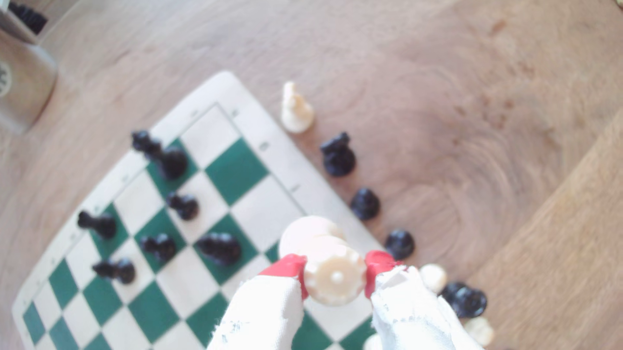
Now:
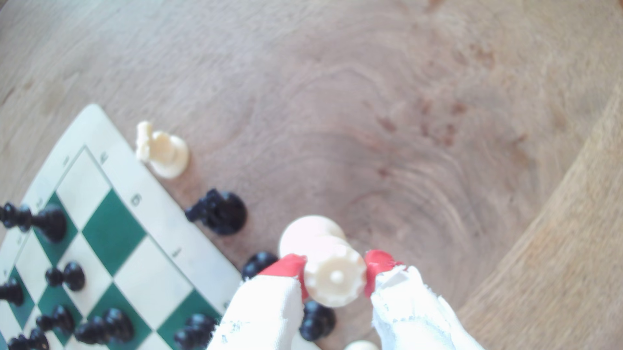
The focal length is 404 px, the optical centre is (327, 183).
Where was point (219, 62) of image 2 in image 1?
[339, 53]
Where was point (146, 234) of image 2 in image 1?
[269, 174]
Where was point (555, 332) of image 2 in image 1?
[575, 278]
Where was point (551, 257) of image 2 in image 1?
[571, 217]
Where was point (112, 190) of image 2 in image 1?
[241, 138]
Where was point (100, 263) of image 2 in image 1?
[219, 196]
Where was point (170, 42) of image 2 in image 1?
[297, 34]
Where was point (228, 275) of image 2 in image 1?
[338, 207]
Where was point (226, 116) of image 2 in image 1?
[344, 92]
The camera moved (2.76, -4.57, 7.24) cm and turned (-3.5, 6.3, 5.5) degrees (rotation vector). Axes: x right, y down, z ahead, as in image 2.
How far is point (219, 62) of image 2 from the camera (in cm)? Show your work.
In image 1: (339, 53)
Lens distortion: too large to triangulate
Depth ≈ 20.9 cm
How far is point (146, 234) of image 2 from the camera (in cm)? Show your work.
In image 1: (269, 174)
Lens distortion: too large to triangulate
Depth ≈ 19.1 cm
